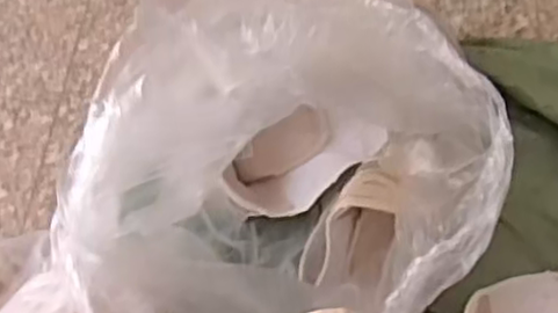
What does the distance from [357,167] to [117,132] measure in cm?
26.9

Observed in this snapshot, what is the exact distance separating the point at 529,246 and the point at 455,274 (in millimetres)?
272

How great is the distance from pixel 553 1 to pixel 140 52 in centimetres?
65.1

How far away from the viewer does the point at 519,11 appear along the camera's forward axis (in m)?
1.037

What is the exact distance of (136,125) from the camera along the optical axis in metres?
0.626

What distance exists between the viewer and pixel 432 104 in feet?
2.336

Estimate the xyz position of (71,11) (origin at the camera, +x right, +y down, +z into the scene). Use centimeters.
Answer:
(-27.9, -19.6, 107.6)

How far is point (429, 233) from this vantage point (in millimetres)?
657

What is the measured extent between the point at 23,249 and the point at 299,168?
0.292 meters

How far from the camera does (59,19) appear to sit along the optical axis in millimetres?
1070

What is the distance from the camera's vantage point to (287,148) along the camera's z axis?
829 millimetres

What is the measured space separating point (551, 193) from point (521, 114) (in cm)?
10.6

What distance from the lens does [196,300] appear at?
658mm

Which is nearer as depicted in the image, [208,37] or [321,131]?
[208,37]

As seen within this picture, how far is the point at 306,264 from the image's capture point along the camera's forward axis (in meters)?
0.802

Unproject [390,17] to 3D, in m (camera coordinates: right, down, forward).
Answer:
(0.098, -0.122, 0.688)

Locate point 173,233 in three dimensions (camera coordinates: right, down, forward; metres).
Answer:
(-0.085, 0.062, 0.645)

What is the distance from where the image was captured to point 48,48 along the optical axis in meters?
1.044

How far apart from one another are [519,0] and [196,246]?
2.011 ft
